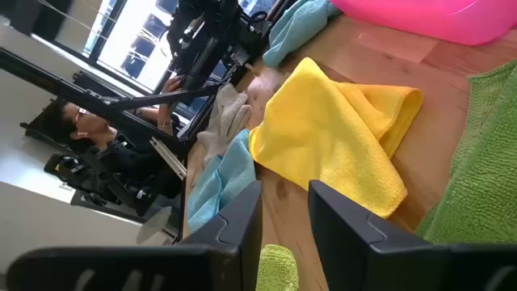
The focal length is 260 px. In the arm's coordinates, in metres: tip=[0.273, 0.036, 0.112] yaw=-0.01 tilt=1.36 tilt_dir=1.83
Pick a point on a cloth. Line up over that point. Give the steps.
Cloth: pixel (472, 217)
Going straight down, the gripper lands at: (435, 274)
Gap right in the picture ~ 0.038 m
Gap up in the picture ~ 0.013 m
Picture right, in the arm's axes = (cos(yaw), sin(yaw)) = (cos(-0.01), sin(-0.01)) = (1.000, -0.010)
Picture up, in the arm's axes = (-sin(yaw), cos(yaw)) = (0.010, 1.000)
Move = gap right * picture right + gap up * picture up = 0.038 * (1.000, -0.010) + 0.013 * (0.010, 1.000) = (0.038, 0.013) m
New position = tip + move = (0.273, 0.036) + (0.038, 0.013) = (0.311, 0.049) m
Length of the move = sqrt(0.038**2 + 0.013**2) = 0.040 m
Lined up to begin with (within 0.02 m)? 0.040 >= 0.02, so no
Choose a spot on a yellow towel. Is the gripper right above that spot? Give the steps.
Yellow towel: pixel (329, 133)
Going straight down, the gripper lands at: (435, 274)
Gap right in the picture ~ -0.029 m
Gap up in the picture ~ 0.153 m
Picture right, in the arm's axes = (cos(yaw), sin(yaw)) = (cos(-0.01), sin(-0.01)) = (1.000, -0.010)
Picture up, in the arm's axes = (-sin(yaw), cos(yaw)) = (0.010, 1.000)
Move = gap right * picture right + gap up * picture up = -0.029 * (1.000, -0.010) + 0.153 * (0.010, 1.000) = (-0.027, 0.153) m
New position = tip + move = (0.273, 0.036) + (-0.027, 0.153) = (0.246, 0.189) m
Length of the move = sqrt((-0.027)**2 + 0.153**2) = 0.155 m
Lined up (within 0.02 m)? 0.155 >= 0.02, so no
